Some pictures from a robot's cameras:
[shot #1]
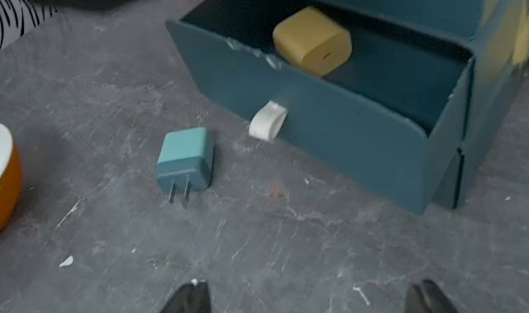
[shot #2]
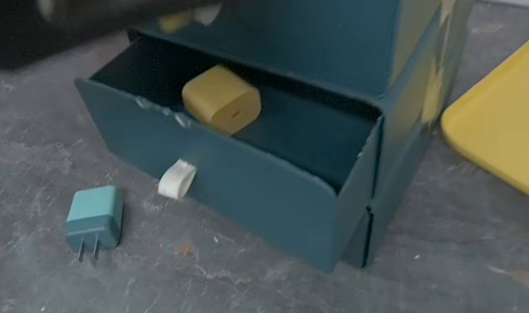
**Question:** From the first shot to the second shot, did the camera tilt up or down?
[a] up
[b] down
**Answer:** [a]

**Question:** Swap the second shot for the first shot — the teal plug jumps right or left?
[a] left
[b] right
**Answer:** [b]

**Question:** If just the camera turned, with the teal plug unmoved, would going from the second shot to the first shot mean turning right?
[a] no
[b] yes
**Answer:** [a]

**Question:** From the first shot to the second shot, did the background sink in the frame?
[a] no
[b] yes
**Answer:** [b]

